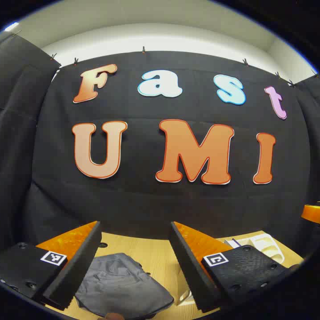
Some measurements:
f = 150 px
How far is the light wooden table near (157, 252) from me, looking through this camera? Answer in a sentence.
The light wooden table near (157, 252) sits 56.5 centimeters from the camera.
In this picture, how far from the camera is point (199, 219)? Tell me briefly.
The distance between the lens and point (199, 219) is 69.9 centimeters.
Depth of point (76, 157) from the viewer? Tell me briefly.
Point (76, 157) appears at a camera distance of 63.3 centimeters.
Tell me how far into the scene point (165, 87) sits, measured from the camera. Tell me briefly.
The camera sees point (165, 87) at a depth of 65.4 centimeters.
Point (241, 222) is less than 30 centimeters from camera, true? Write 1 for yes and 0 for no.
0
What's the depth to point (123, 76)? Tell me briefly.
In camera coordinates, point (123, 76) has a depth of 66.0 centimeters.
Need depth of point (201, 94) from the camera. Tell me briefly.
The photo places point (201, 94) at a depth of 63.7 centimeters.
